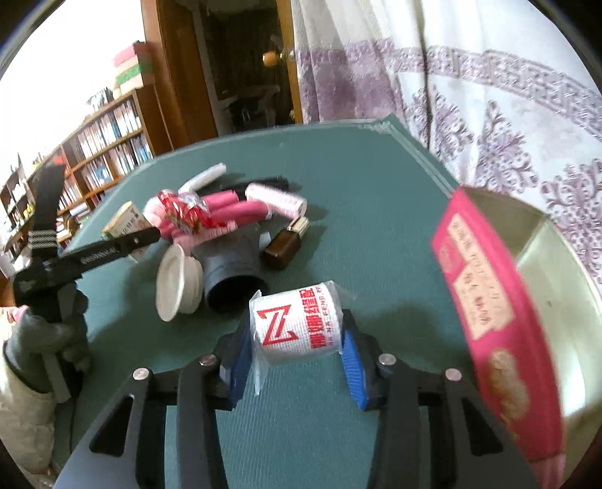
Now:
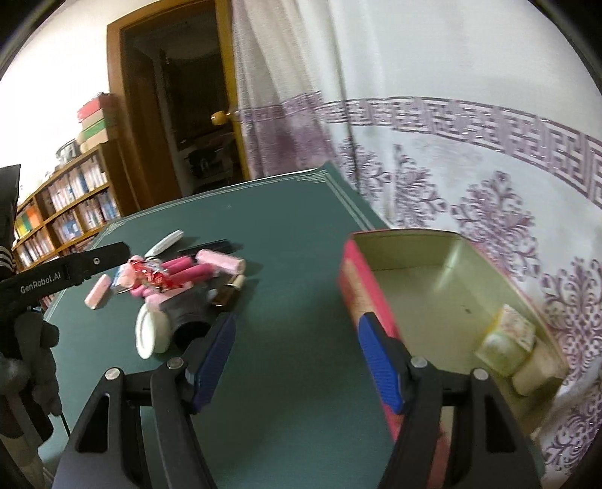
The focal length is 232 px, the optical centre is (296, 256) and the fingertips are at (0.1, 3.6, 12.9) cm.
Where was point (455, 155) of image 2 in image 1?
[554, 129]
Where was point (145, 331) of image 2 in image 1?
[170, 284]
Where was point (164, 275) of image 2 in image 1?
[201, 211]
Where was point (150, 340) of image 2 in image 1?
[175, 296]
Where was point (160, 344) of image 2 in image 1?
[188, 303]
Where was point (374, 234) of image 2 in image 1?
[482, 194]
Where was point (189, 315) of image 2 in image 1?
[232, 265]
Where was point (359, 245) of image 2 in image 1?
[475, 202]
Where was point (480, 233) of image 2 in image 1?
[568, 220]
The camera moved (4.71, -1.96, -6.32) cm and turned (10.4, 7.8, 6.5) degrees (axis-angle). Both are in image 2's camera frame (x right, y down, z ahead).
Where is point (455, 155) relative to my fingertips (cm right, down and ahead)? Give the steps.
Match in image 1: (554, 129)
Lens distortion: too large to triangulate
Estimated depth ≈ 20.6 cm
Right of the camera ≈ 18.7 cm
Down from the camera ≈ -11.9 cm
From the fingertips = (right, down, depth) - fingertips = (18.7, -11.9, 20.6) - (0.1, 3.6, 12.9) = (18.6, -15.5, 7.7) cm
Between the fingers? no
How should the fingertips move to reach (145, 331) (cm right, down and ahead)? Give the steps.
Match in image 1: (170, 284)
Lens distortion: too large to triangulate
Estimated depth ≈ 22.2 cm
Right of the camera ≈ -18.0 cm
Down from the camera ≈ 8.9 cm
From the fingertips = (right, down, depth) - fingertips = (-18.0, 8.9, 22.2) - (0.1, 3.6, 12.9) = (-18.1, 5.3, 9.3) cm
Between the fingers? no
